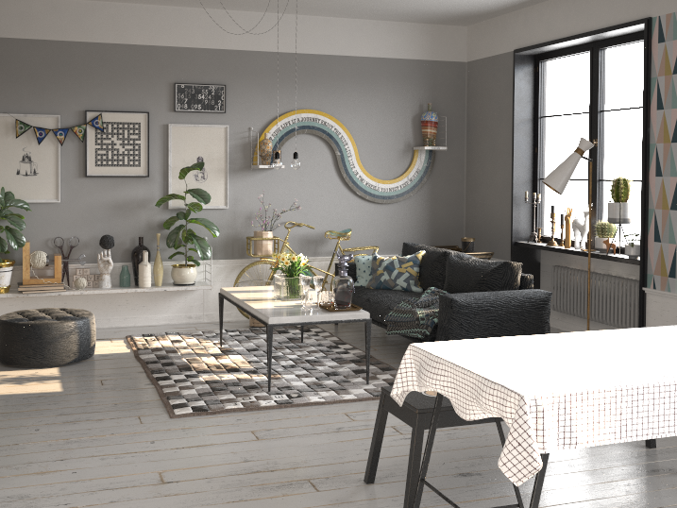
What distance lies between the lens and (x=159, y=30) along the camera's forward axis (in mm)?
7639

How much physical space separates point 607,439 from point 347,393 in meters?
2.91

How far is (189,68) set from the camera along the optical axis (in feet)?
25.5

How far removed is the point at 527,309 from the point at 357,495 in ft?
8.79

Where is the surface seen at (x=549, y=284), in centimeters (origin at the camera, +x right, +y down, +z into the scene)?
(201, 29, 809)

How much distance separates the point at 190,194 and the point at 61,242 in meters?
1.25

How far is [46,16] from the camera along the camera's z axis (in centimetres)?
728

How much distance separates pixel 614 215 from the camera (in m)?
6.65

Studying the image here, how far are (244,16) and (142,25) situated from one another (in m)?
0.99

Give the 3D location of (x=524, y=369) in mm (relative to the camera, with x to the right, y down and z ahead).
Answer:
(643, 398, 2952)

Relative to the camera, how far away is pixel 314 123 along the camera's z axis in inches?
324

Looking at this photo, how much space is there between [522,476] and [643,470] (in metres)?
1.95

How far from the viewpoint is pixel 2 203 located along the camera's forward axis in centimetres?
690

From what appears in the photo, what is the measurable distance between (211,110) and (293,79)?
89 cm

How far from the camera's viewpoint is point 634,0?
21.0ft

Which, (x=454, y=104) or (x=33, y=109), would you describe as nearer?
(x=33, y=109)

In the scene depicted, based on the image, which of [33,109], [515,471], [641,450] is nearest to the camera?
[515,471]

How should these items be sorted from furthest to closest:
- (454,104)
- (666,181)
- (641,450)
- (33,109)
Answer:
(454,104) → (33,109) → (666,181) → (641,450)

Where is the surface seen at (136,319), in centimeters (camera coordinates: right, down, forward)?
(-189, 61, 782)

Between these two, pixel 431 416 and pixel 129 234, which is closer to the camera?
pixel 431 416

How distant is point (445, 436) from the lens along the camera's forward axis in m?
4.73

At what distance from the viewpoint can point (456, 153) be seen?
29.1 feet

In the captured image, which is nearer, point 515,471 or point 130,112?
point 515,471
